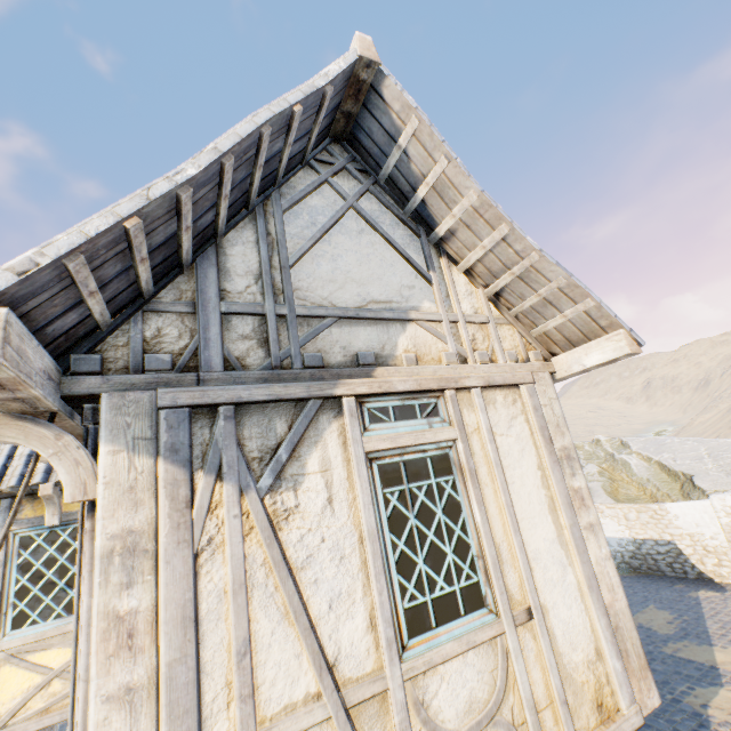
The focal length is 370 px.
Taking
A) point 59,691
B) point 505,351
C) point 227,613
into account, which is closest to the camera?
point 227,613

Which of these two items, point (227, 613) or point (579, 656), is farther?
point (579, 656)

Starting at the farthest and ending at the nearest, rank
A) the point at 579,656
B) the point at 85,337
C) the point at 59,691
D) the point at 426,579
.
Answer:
the point at 59,691, the point at 579,656, the point at 426,579, the point at 85,337

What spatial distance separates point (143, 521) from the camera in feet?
6.81

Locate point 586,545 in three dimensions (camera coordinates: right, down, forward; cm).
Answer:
(205, 167, 339)

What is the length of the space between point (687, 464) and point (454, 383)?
23773 mm

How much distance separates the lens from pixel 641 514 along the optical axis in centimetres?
1695

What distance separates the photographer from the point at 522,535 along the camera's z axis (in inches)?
123

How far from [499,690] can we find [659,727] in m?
9.60

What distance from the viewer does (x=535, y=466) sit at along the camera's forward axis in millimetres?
3455

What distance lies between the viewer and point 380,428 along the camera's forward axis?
9.54 ft

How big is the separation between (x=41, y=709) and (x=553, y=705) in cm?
613

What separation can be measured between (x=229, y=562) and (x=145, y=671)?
588 mm

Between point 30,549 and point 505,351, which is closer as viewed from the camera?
point 505,351

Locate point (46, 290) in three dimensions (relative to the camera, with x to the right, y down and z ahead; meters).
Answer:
(-1.51, -0.35, 1.73)

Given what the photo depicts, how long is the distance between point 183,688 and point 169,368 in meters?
1.78

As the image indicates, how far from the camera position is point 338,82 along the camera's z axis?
3.17 m

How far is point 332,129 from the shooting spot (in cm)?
385

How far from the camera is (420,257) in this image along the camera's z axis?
395 centimetres

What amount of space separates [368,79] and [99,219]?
2.88 metres

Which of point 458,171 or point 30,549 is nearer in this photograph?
point 458,171

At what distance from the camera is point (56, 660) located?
4.86m

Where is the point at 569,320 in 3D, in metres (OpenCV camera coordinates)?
(2.17, -0.48, 3.88)
